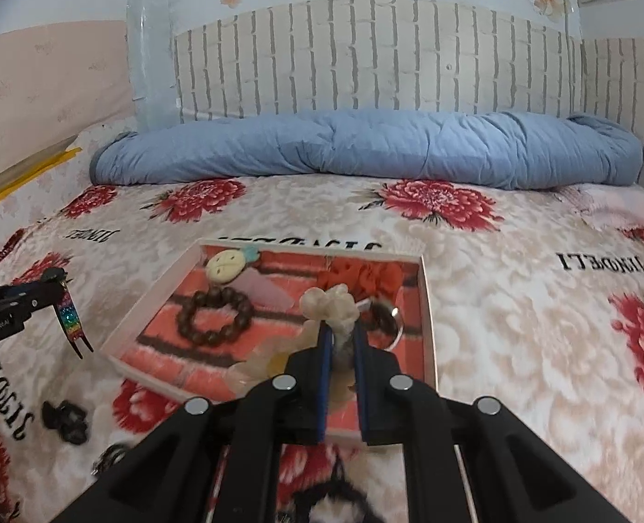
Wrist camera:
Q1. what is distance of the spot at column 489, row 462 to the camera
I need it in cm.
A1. It's about 4.3 cm away.

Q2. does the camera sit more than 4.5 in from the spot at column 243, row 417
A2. no

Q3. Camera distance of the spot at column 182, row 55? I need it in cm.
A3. About 94.2 cm from the camera.

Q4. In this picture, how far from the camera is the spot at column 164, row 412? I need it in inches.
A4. I'd estimate 8.5 in.

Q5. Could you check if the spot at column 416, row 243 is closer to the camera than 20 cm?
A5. no

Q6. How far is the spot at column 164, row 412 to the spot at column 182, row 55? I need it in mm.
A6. It's about 1395 mm.

